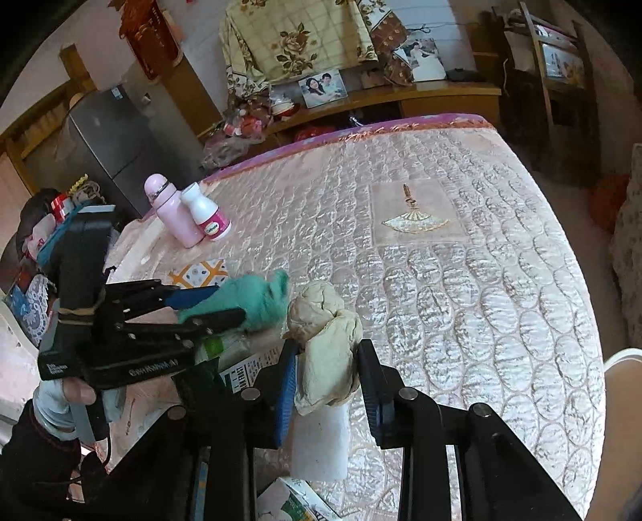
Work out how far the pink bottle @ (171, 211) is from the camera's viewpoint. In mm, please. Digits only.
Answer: 381
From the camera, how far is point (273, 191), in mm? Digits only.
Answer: 449
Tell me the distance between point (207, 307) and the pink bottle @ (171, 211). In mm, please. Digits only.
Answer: 296
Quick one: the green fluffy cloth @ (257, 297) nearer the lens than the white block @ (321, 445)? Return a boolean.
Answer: False
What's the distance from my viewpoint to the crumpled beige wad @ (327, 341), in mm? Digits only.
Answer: 109
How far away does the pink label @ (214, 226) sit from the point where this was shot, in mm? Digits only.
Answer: 389
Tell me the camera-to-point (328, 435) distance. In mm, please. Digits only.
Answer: 124
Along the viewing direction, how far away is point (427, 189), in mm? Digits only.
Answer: 288
